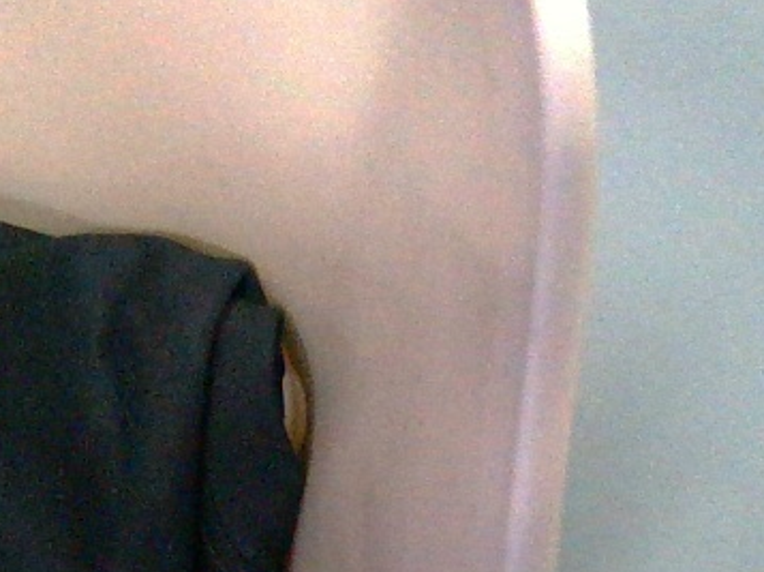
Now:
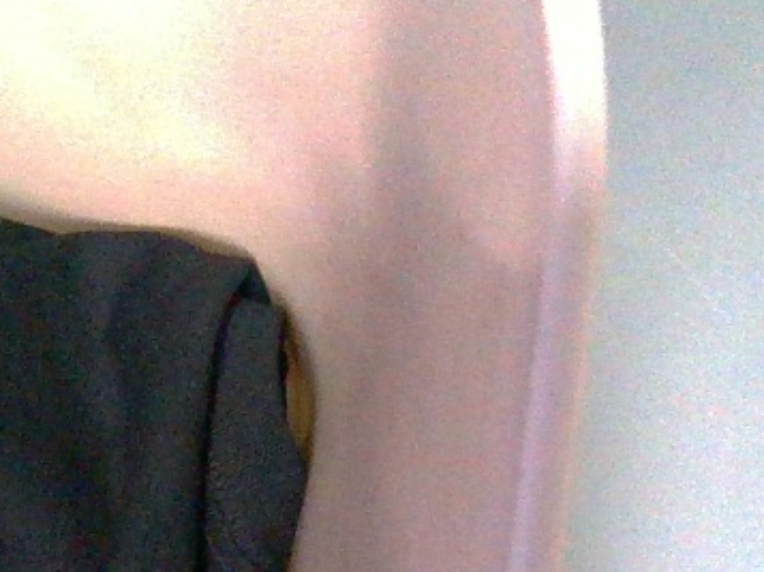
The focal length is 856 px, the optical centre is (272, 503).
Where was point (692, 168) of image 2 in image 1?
[679, 163]
